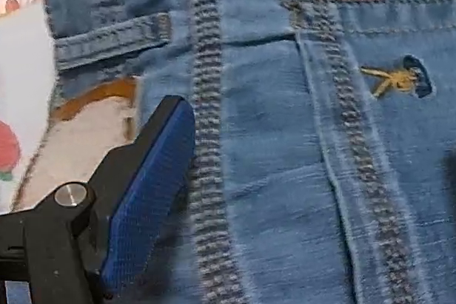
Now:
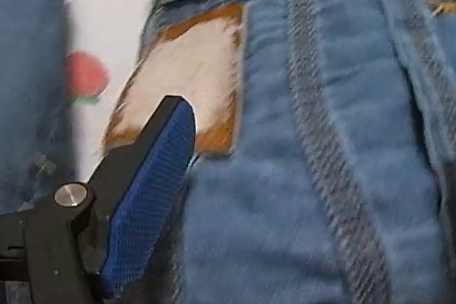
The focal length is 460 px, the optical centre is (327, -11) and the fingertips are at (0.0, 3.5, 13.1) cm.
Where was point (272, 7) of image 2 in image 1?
[172, 82]
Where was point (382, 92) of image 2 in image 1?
[302, 214]
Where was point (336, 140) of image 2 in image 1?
[238, 284]
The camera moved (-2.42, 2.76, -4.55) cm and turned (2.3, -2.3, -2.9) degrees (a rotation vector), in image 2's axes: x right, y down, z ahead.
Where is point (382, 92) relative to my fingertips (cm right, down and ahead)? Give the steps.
Match in image 1: (302, 214)
Lens distortion: too large to triangulate
Depth ≈ 15.3 cm
Right of the camera = (x − centre x) × depth ÷ focal length = (382 − 327) × 15.3 ÷ 460 = 1.8 cm
Down from the camera = (y − centre y) × depth ÷ focal length = (92 − (-11)) × 15.3 ÷ 460 = 3.4 cm
Offset = (right, down, depth) − fingertips = (1.8, 3.4, 15.3) − (0.0, 3.5, 13.1) = (1.8, -0.1, 2.2) cm
If I closed now, would that point be between the fingertips? no
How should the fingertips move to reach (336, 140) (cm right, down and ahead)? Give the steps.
Match in image 1: (238, 284)
Lens distortion: too large to triangulate
Depth ≈ 13.8 cm
Right of the camera ≈ 0.3 cm
Down from the camera ≈ 4.7 cm
Offset = (right, down, depth) − fingertips = (0.3, 4.7, 13.8) − (0.0, 3.5, 13.1) = (0.3, 1.2, 0.7) cm
If I closed now, would that point be between the fingertips? maybe
